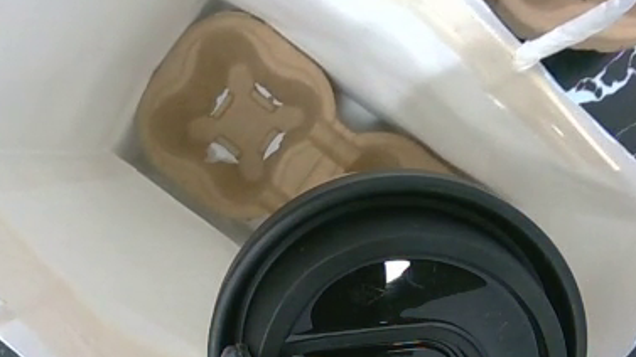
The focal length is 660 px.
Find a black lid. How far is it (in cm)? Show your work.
Location: (431, 309)
Endpoints: (213, 325), (584, 325)
Size in the image = 584 - 213 = 371 px
Physical size ≈ 8.4 cm
Depth = focal length × physical size / size in the image = 660 × 8.4 / 371 = 14.9 cm
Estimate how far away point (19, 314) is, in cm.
19.5
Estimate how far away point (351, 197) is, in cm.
14.5
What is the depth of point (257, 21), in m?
0.374
